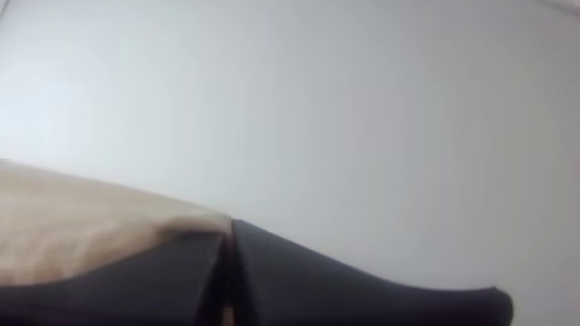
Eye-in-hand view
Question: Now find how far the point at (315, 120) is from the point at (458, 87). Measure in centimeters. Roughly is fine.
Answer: 28 centimeters.

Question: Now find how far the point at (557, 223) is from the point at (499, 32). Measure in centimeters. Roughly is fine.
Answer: 39 centimeters.

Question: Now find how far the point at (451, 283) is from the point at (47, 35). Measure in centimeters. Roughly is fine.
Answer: 117 centimeters.

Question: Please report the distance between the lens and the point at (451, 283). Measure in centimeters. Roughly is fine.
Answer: 67 centimeters.

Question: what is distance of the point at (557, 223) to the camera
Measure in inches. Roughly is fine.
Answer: 25 inches.

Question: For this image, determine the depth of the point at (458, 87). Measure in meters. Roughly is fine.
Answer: 0.71 meters.

